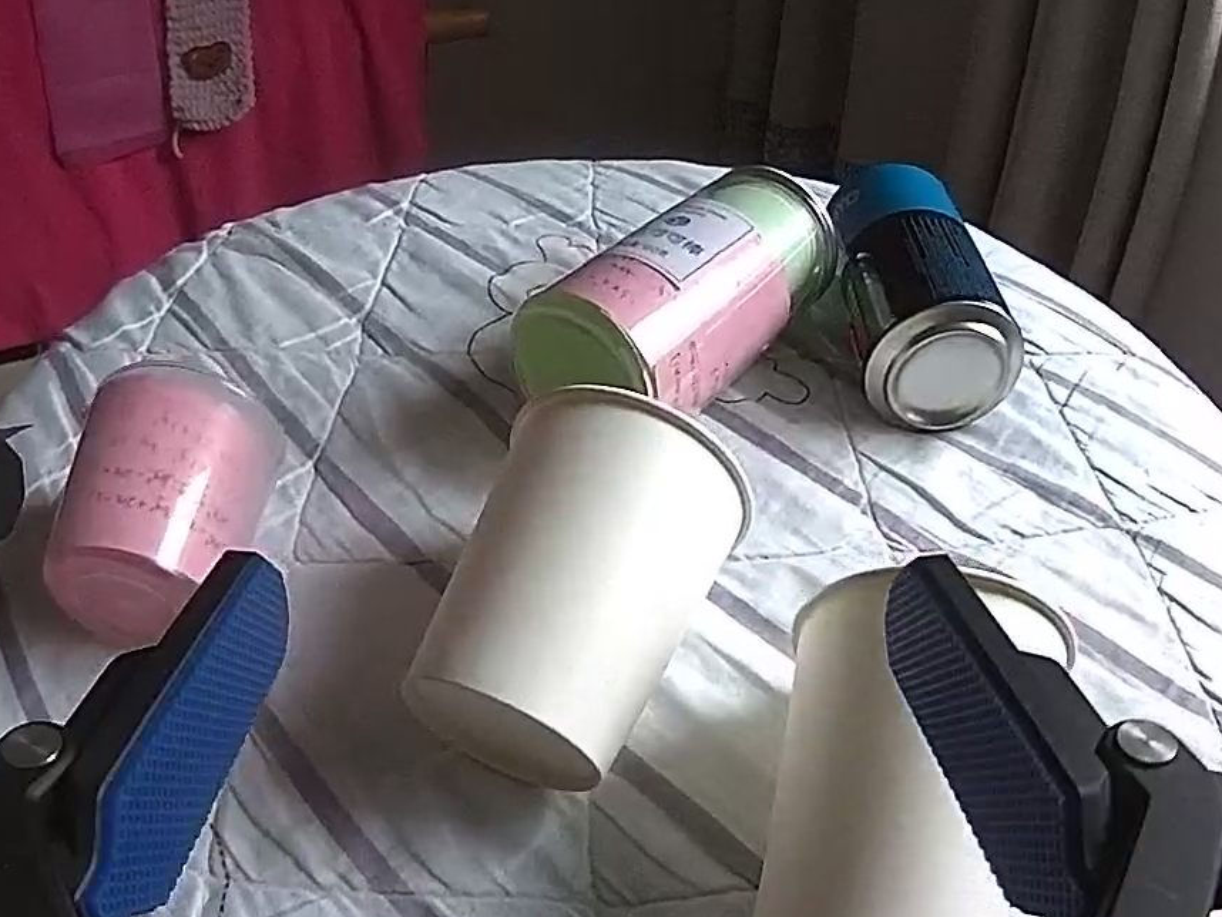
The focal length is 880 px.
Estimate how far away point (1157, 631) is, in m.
0.235
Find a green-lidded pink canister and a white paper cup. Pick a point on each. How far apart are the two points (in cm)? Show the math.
Green-lidded pink canister: pixel (688, 294), depth ≈ 29.3 cm
White paper cup: pixel (601, 538), depth ≈ 20.4 cm
Difference across the image ≈ 6.9 cm
Depth difference = 29.3 − 20.4 = 8.9 cm
Distance = √(difference across the image² + depth difference²) = √(6.9² + 8.9²) = 11.3 cm
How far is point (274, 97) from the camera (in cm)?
101.1
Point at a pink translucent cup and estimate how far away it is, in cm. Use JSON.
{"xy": [174, 467], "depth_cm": 22.6}
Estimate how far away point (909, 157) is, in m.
1.046
